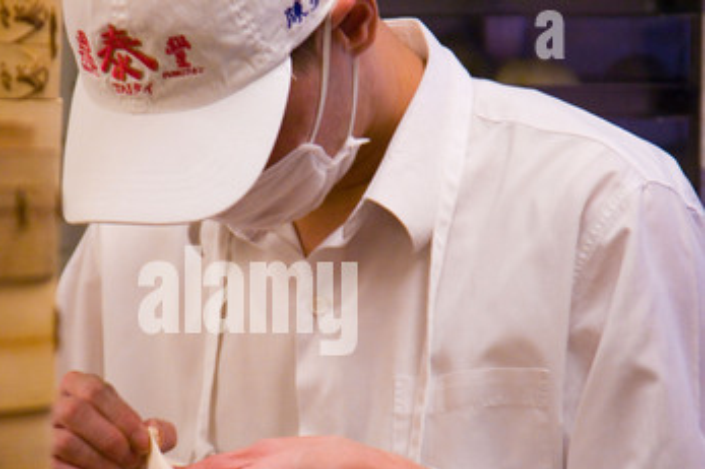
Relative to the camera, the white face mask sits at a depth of 120 centimeters.
